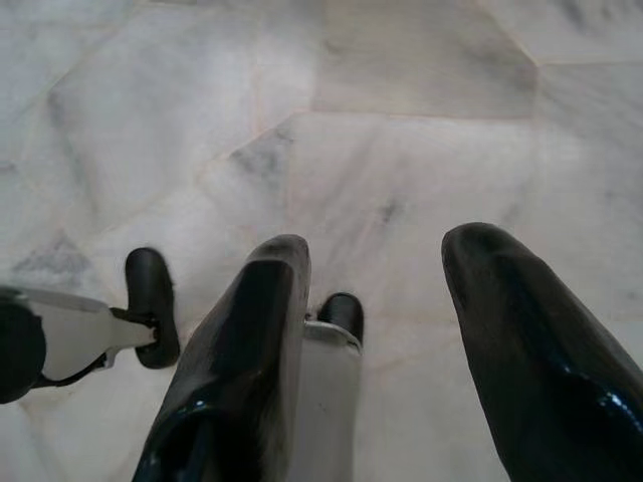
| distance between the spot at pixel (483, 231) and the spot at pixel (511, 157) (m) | 0.55 |
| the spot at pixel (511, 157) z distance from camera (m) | 0.58 |
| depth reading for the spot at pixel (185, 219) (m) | 0.63 |
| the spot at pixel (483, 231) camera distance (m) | 0.09 |
